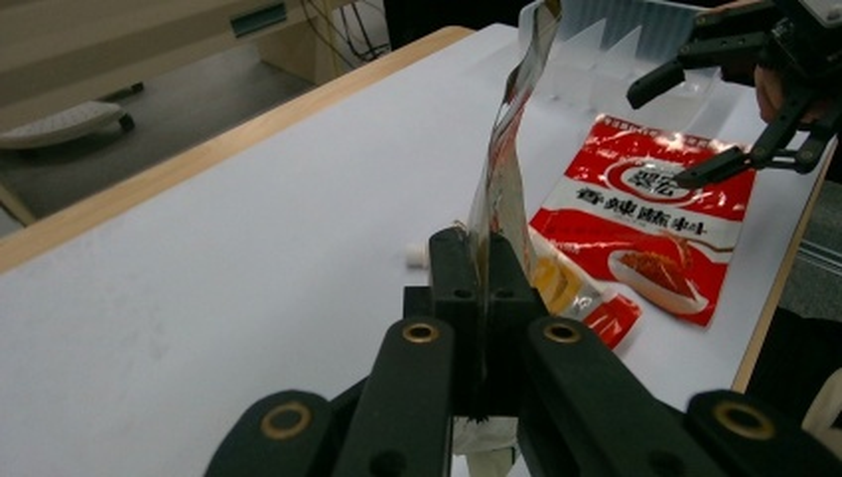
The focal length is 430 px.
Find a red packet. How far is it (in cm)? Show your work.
Position in the image: (648, 233)
Edges: (570, 167), (733, 245)
Span in pixels = sqrt((733 - 570)^2 + (245 - 167)^2) = 181 px
Physical span: about 15.7 cm
Distance from the camera = focal length * physical span / span in pixels = 430 * 15.7 / 181 = 37.3 cm
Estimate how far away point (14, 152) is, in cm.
158.7
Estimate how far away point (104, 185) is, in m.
1.44
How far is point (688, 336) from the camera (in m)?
0.30
